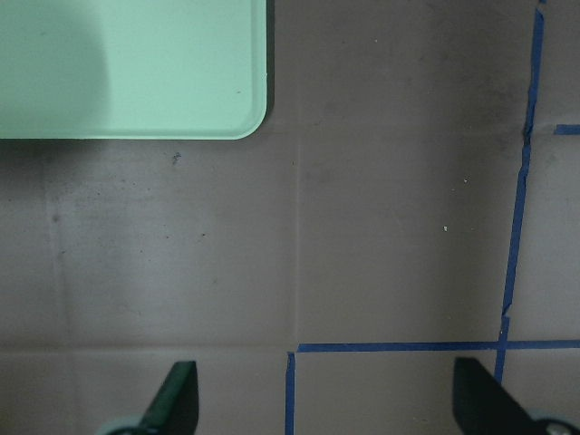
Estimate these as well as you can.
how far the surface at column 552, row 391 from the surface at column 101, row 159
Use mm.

As the crow flies, the surface at column 552, row 391 to the surface at column 101, row 159 is 559mm.

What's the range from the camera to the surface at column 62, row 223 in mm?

The surface at column 62, row 223 has a depth from the camera of 431mm.

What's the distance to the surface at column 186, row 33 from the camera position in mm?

The surface at column 186, row 33 appears at a camera distance of 397mm.

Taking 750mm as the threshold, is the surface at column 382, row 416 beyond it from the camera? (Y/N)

N

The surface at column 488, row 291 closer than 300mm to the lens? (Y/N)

N

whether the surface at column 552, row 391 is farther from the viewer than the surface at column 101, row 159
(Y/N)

Y

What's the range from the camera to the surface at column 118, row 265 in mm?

The surface at column 118, row 265 lies at roughly 441mm from the camera.

